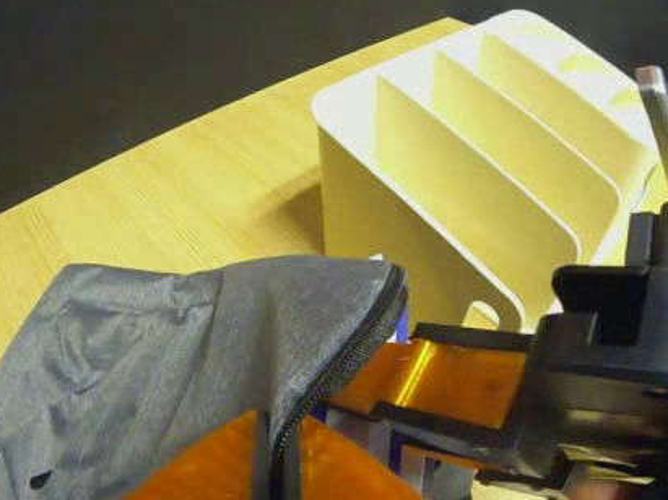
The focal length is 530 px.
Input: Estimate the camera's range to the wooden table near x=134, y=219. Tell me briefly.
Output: The wooden table near x=134, y=219 sits about 55.5 cm away.
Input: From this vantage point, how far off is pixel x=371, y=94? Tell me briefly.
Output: Maybe 45.2 cm.
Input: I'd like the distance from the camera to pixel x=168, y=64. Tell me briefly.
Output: Approximately 56.2 cm.
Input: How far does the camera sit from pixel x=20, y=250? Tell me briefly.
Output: Maybe 51.5 cm.
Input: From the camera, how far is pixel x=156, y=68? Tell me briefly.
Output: 55.7 cm or so.
